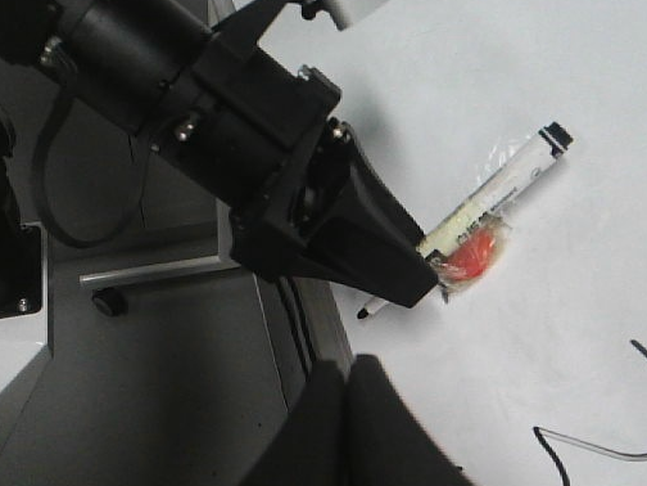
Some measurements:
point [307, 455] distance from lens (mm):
80
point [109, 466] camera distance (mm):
1212
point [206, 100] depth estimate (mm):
248
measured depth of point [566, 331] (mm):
278
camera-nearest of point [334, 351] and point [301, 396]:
point [301, 396]
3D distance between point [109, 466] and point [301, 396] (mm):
1247
